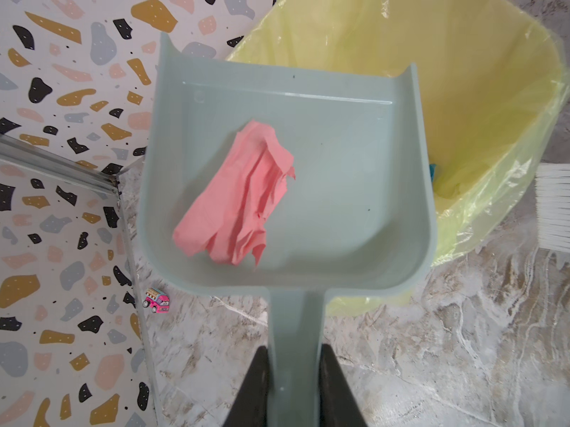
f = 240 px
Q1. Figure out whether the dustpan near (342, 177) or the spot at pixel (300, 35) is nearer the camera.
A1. The dustpan near (342, 177).

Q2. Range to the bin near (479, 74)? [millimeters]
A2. Around 180 millimeters.

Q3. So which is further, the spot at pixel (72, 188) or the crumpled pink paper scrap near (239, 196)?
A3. The spot at pixel (72, 188).

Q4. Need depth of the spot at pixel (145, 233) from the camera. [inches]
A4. Around 3.5 inches.

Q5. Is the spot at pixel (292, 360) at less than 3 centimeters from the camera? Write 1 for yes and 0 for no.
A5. 0

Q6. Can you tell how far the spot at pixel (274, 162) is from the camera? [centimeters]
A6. Around 12.4 centimeters.

